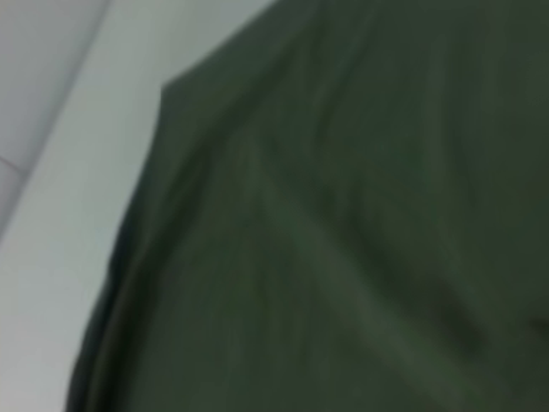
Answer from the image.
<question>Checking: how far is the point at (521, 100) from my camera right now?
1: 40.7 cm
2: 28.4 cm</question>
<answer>1</answer>
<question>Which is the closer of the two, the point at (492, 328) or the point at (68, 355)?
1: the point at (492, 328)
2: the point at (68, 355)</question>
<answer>1</answer>
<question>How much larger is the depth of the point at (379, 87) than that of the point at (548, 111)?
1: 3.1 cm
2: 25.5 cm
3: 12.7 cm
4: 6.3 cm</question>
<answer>3</answer>
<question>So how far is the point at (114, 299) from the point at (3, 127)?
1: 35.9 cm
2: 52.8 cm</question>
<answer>2</answer>
